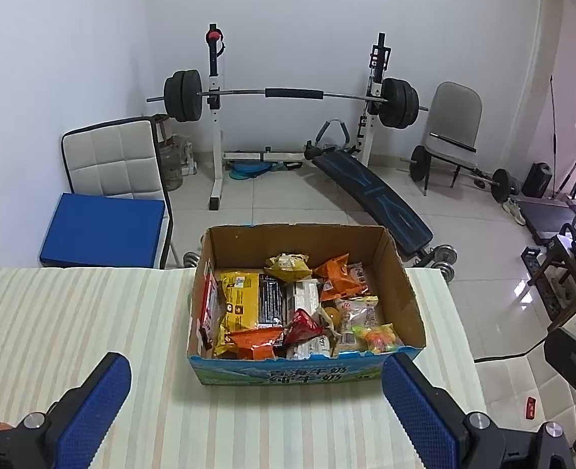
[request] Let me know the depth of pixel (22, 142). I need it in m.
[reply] 0.62
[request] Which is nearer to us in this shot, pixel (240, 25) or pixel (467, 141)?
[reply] pixel (240, 25)
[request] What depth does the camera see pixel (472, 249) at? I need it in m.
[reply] 1.53
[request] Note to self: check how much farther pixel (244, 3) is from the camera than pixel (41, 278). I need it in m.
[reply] 0.79
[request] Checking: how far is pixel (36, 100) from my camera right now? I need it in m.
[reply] 0.65
